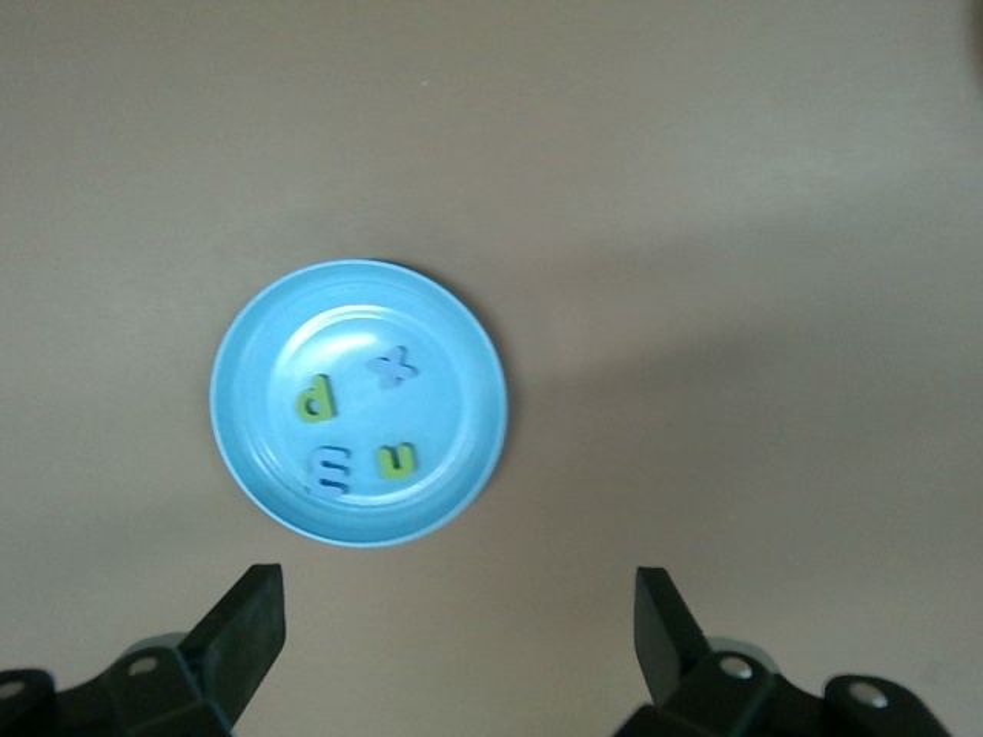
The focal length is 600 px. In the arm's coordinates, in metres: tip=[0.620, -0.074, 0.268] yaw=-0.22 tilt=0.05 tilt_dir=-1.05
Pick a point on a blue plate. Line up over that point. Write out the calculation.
Blue plate: pixel (360, 406)
Going straight down, the gripper lands at: (469, 417)
Error right in the picture: about -0.079 m
Error up in the picture: about 0.009 m
Picture right, in the arm's axes = (cos(yaw), sin(yaw)) = (cos(-0.22), sin(-0.22)) = (0.976, -0.218)
Picture up, in the arm's axes = (-sin(yaw), cos(yaw)) = (0.218, 0.976)
Move = error right * picture right + error up * picture up = -0.079 * (0.976, -0.218) + 0.009 * (0.218, 0.976) = (-0.075, 0.026) m
Goal = tip + move = (0.620, -0.074) + (-0.075, 0.026) = (0.545, -0.048) m
Length of the move = sqrt((-0.075)^2 + 0.026^2) = 0.079 m
Lined up already (within 0.02 m)? 0.079 >= 0.02, so no
